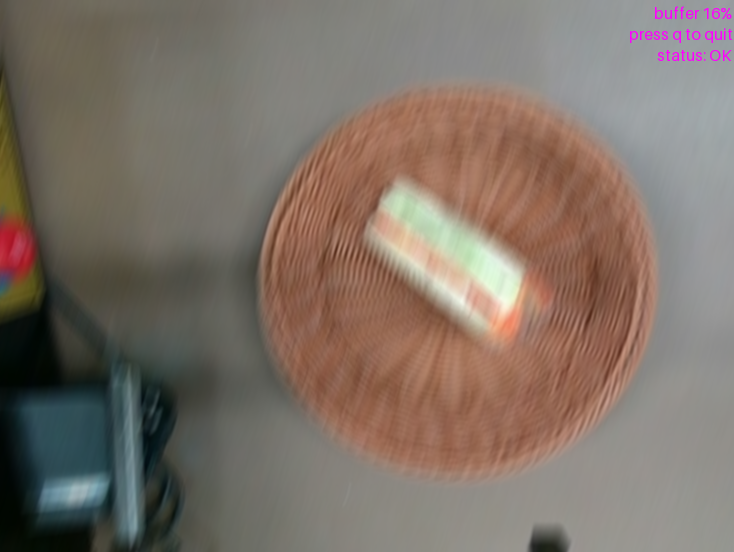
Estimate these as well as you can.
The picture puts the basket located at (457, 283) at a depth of 44.8 centimeters.
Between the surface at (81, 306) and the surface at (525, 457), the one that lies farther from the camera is the surface at (81, 306).
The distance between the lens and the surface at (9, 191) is 53.6 centimeters.
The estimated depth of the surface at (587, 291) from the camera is 50.5 centimeters.
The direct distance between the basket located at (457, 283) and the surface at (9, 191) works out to 35.5 centimeters.
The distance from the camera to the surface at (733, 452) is 52.3 centimeters.
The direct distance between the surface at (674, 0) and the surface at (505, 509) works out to 43.7 centimeters.
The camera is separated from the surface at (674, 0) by 47.7 centimeters.
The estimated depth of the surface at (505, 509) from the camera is 56.0 centimeters.
